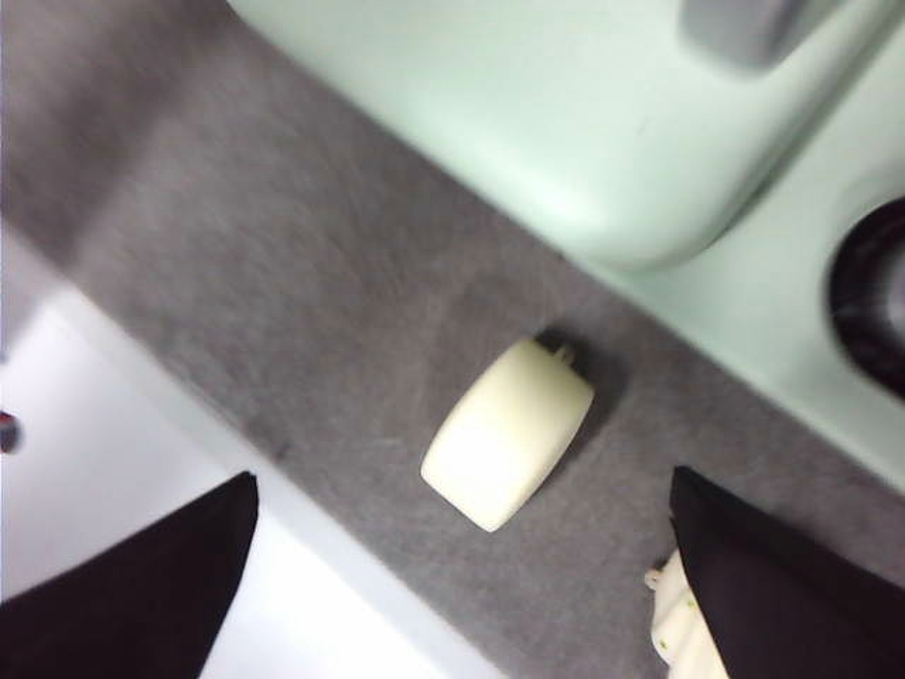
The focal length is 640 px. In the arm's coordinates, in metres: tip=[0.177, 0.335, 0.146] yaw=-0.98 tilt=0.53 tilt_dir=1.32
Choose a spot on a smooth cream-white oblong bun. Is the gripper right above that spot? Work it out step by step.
Smooth cream-white oblong bun: at (508, 432)
Going straight down, the gripper lands at: (561, 436)
Offset right in the image ≈ -0.016 m
Offset up in the image ≈ 0.001 m
Image right, in the arm's axes = (cos(yaw), sin(yaw)) = (cos(-0.98), sin(-0.98)) = (0.557, -0.830)
Image up, in the arm's axes = (-sin(yaw), cos(yaw)) = (0.830, 0.557)
Move = offset right · image right + offset up · image up = -0.016 · (0.557, -0.830) + 0.001 · (0.830, 0.557) = (-0.008, 0.014) m
Goal = tip + move = (0.177, 0.335) + (-0.008, 0.014) = (0.169, 0.349) m
Length of the move = √((-0.008)² + 0.014²) = 0.016 m
Lined up (within 0.02 m)? 0.016 < 0.02, so yes
